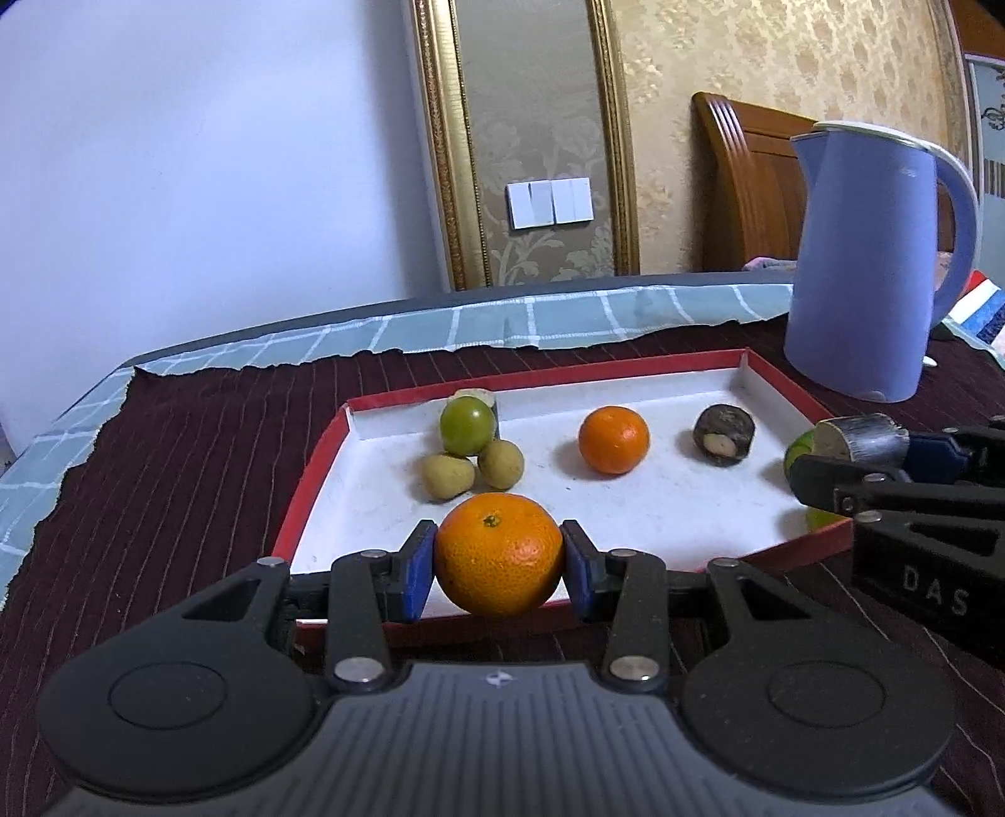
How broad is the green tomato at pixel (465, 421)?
1.3 inches.
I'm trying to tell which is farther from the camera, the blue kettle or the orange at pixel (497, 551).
The blue kettle.
